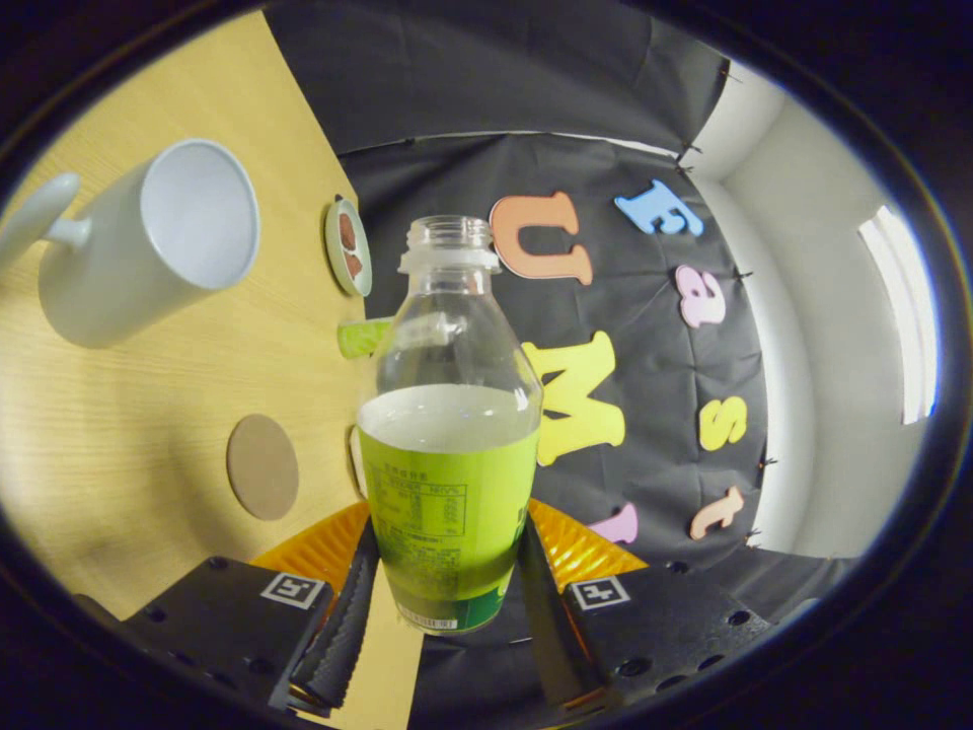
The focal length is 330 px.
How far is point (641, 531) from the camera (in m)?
0.74
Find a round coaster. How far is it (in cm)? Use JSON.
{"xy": [262, 452], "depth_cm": 27.8}
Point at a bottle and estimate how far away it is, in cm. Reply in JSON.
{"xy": [450, 409], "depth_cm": 9.1}
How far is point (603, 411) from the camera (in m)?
0.80
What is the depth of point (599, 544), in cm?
9.2
